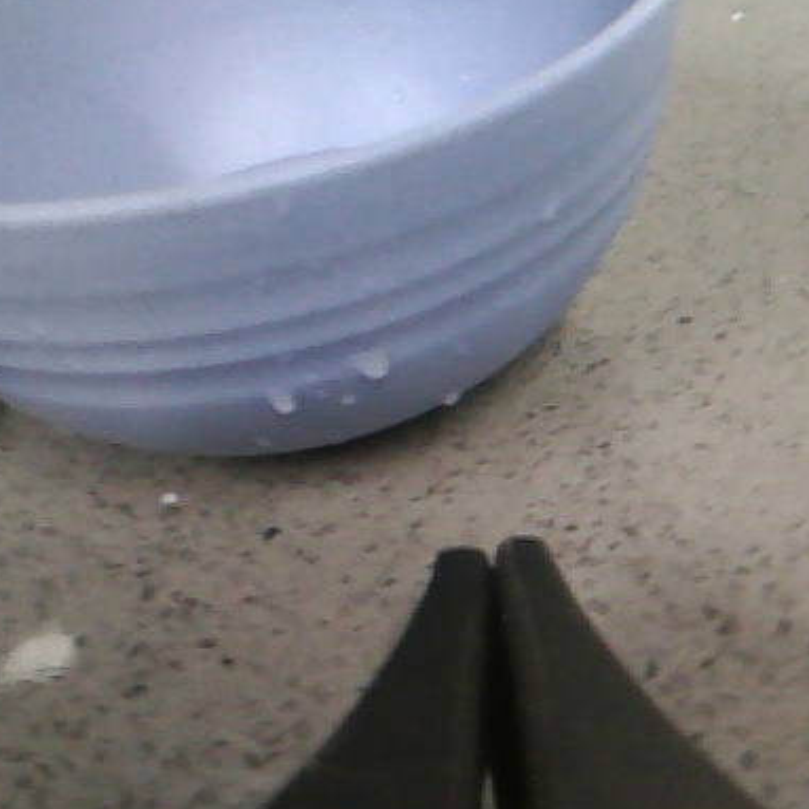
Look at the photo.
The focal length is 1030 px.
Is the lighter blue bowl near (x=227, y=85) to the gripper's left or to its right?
Left
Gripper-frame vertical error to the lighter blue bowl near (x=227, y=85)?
Up by 4 cm
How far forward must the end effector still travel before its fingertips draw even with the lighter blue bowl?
15 cm
